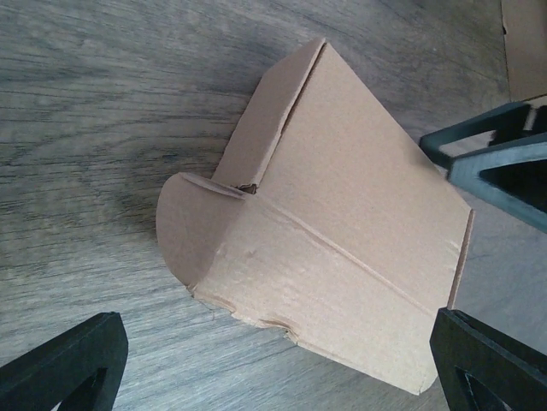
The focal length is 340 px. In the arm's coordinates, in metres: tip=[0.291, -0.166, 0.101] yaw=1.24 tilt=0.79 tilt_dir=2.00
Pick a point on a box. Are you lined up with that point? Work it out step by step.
Box: at (326, 231)
Going straight down, the gripper lands at: (211, 305)
Gap right in the image ≈ 0.058 m
Gap up in the image ≈ 0.028 m
Image right, in the arm's axes = (cos(yaw), sin(yaw)) = (cos(1.24), sin(1.24)) = (0.325, 0.946)
Image up, in the arm's axes = (-sin(yaw), cos(yaw)) = (-0.946, 0.325)
Move = gap right × image right + gap up × image up = 0.058 × (0.325, 0.946) + 0.028 × (-0.946, 0.325) = (-0.008, 0.064) m
Target = tip + move = (0.291, -0.166) + (-0.008, 0.064) = (0.283, -0.102) m
Distance to move = √((-0.008)² + 0.064²) = 0.064 m
Lined up (within 0.02 m)? 0.064 ≥ 0.02, so no
